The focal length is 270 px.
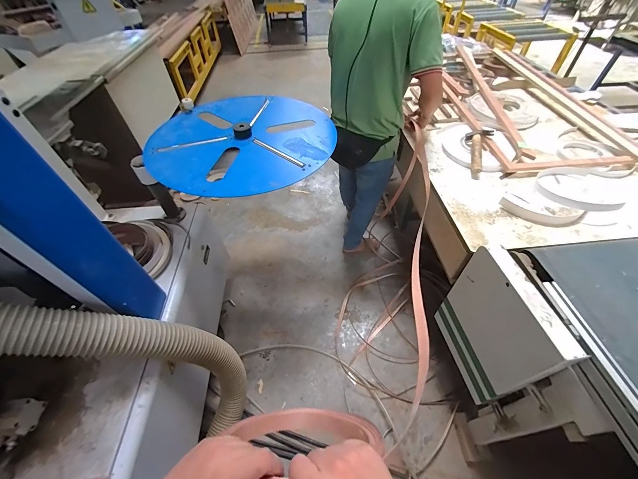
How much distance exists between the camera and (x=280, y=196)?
7.783 ft

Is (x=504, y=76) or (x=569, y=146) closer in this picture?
(x=569, y=146)

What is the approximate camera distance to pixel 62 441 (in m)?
0.733

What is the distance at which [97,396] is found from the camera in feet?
2.615

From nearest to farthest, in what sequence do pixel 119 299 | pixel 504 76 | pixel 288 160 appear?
pixel 119 299 → pixel 288 160 → pixel 504 76

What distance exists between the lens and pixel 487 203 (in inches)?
39.52

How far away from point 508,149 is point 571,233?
1.508 ft

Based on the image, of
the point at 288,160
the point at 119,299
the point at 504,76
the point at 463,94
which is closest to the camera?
the point at 119,299

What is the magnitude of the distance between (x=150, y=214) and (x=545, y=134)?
193.8cm

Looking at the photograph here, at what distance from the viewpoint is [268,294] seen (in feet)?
5.538

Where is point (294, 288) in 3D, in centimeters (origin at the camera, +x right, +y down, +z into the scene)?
(-15.8, 31.3, 172.4)

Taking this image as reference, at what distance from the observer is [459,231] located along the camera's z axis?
0.926m

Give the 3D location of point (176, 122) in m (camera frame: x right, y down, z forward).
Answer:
(-0.601, -0.491, 1.141)

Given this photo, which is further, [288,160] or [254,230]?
[254,230]

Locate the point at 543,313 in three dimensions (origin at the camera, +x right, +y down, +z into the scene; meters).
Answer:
(0.544, 0.178, 0.659)

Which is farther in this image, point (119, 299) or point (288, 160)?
point (288, 160)

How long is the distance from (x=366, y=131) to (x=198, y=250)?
2.944 ft

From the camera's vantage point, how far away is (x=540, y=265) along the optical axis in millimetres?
756

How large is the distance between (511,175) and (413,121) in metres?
0.495

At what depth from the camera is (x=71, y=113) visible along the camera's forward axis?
4.713 ft

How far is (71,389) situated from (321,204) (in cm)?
179.6

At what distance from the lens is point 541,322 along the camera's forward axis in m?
0.649

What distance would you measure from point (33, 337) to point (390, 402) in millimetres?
1316
